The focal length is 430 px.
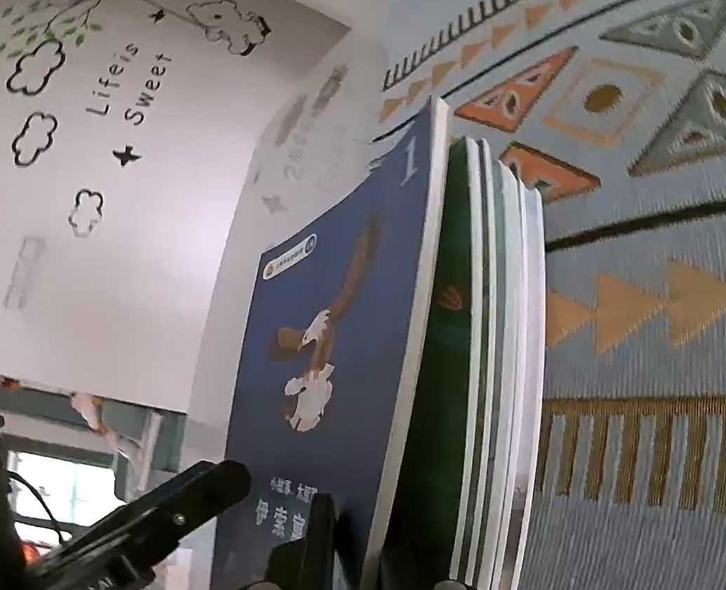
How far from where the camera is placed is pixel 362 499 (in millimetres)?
100

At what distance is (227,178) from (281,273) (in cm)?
148.1

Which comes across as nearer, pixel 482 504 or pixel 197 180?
pixel 482 504

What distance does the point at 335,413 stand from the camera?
0.414 ft

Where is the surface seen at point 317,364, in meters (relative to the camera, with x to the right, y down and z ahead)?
(-0.016, 0.024, 0.147)

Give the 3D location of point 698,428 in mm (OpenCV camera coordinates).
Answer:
(83, 27, 79)

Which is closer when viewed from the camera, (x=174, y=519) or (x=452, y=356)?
(x=452, y=356)

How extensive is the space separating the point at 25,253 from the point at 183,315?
0.620 meters

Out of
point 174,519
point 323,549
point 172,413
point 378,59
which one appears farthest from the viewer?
point 172,413

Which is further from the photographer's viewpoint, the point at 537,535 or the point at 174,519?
the point at 174,519

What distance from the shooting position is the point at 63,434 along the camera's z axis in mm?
3016

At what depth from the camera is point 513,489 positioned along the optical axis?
0.345ft

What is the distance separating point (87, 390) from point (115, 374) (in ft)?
0.359

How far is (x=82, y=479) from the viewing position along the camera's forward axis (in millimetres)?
2948

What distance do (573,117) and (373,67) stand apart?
250 millimetres

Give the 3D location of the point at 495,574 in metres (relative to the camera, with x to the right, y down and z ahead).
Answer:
(0.039, 0.076, 0.098)

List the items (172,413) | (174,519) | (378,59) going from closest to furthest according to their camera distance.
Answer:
(174,519) < (378,59) < (172,413)

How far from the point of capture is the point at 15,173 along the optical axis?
112.1 cm

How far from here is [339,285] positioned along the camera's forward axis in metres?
0.153

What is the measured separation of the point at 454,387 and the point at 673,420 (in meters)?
0.060

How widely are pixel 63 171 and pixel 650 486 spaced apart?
1.686 m

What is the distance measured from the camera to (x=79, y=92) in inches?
51.06

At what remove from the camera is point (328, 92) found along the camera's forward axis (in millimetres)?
431
